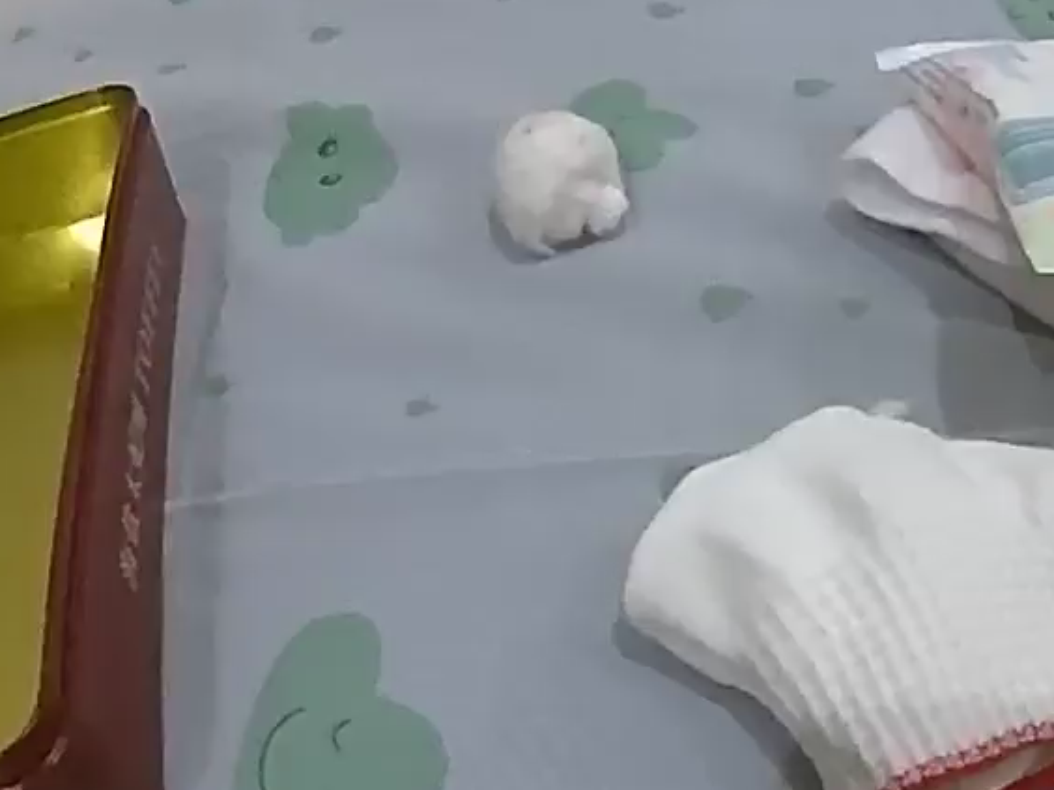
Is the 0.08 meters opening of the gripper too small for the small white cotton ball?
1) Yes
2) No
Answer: 2)
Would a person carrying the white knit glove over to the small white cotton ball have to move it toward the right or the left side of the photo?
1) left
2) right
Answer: 1)
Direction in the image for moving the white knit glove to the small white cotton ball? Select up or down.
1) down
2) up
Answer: 2)
